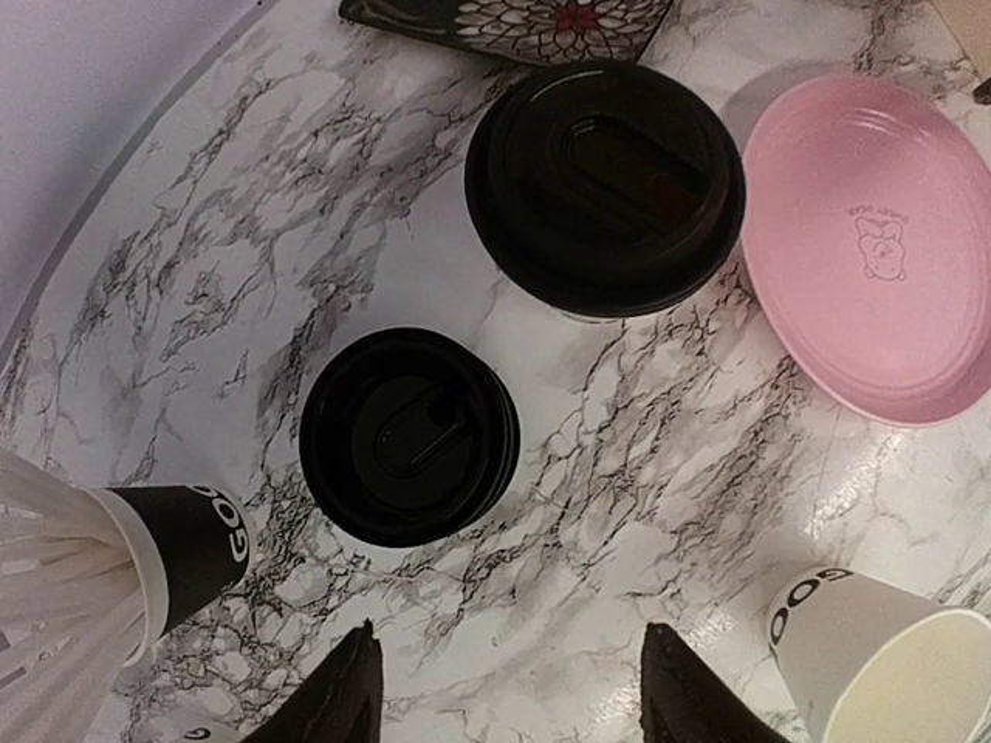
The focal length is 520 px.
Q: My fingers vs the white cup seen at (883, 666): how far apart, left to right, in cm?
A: Right by 13.4 cm.
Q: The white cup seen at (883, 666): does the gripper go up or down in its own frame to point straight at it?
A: Down.
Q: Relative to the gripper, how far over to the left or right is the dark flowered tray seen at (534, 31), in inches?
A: Right by 0.6 in.
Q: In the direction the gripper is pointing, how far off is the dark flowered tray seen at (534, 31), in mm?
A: 258 mm.
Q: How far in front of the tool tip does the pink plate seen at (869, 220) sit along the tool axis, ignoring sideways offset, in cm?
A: 19.0 cm.
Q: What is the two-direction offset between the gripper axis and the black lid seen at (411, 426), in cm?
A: Left by 4.2 cm, down by 2.2 cm.
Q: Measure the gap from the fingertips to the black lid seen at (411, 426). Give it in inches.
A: 5.5 in.
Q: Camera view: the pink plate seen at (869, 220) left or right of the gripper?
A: Right.
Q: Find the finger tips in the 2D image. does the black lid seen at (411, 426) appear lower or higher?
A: Higher.
